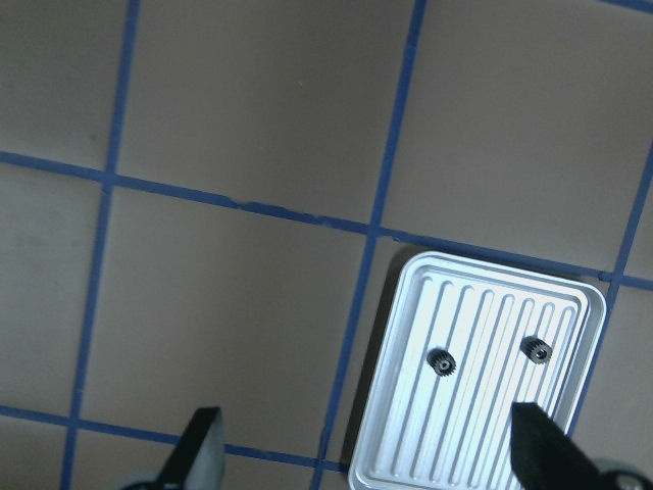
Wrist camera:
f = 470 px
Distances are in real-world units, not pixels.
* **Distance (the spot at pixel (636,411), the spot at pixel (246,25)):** 527 mm.
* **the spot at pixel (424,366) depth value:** 458 mm.
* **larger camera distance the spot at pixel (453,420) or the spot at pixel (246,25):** The spot at pixel (453,420).
